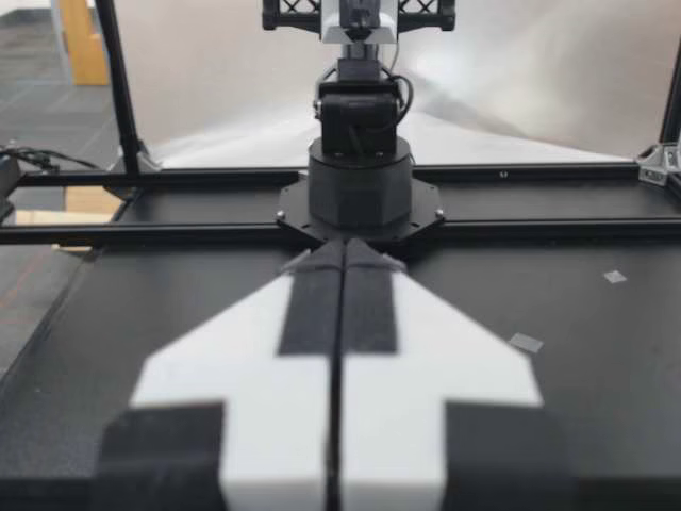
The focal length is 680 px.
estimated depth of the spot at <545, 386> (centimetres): 58
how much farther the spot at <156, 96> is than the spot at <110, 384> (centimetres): 49
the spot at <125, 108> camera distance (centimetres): 97
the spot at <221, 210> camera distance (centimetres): 92
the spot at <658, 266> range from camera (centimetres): 76
